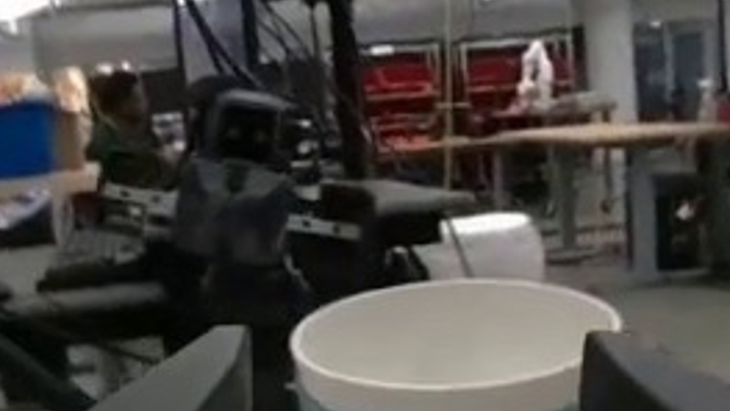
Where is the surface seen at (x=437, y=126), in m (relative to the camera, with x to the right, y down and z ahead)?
(0.401, -0.447, 5.132)

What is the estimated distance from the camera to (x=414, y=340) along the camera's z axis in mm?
485

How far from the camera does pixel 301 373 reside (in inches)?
15.44

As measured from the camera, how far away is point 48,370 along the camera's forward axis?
0.771 m

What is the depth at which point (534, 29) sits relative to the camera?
514.3 centimetres

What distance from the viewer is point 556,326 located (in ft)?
1.493

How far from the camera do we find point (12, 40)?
4409mm

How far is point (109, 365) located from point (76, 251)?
9.54 inches

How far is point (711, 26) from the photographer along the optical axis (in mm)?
5143

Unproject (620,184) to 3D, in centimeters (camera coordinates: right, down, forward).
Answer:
(141.2, -11.5, 506.5)

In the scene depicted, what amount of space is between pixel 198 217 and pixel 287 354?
234 mm

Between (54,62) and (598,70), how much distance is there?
9.820 feet

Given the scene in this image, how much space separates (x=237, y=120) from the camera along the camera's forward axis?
0.618 meters

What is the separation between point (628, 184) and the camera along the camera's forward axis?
4.696 meters

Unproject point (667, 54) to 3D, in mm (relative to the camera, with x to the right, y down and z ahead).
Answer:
(1710, -858, 5185)
